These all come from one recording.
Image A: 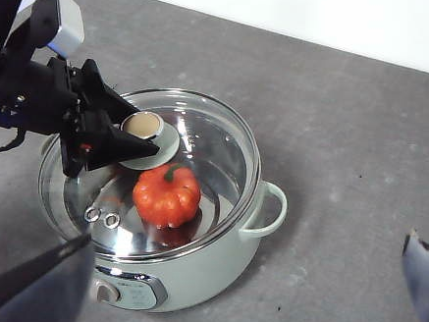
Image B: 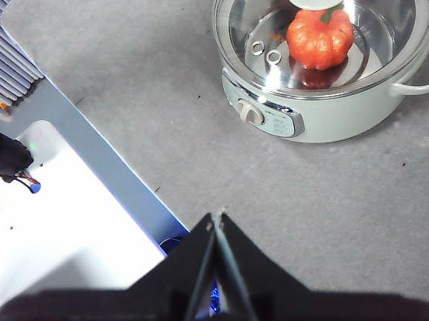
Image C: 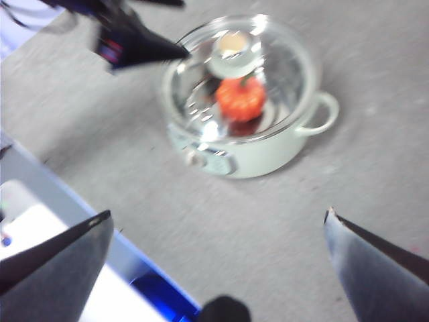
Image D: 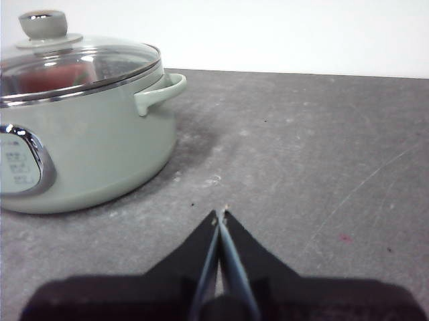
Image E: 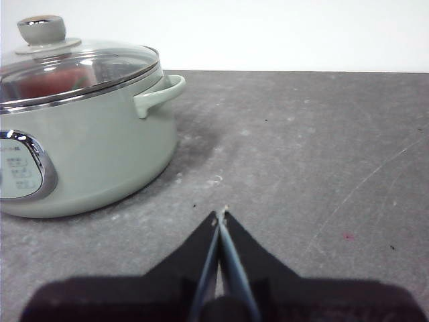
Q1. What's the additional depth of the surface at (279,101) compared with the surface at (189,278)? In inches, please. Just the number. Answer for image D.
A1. 20.6

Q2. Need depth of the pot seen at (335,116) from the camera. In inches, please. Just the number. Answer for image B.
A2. 15.0

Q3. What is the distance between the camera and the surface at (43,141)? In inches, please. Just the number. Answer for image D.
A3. 10.6

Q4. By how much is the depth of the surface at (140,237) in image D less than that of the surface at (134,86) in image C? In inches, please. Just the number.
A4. 13.4

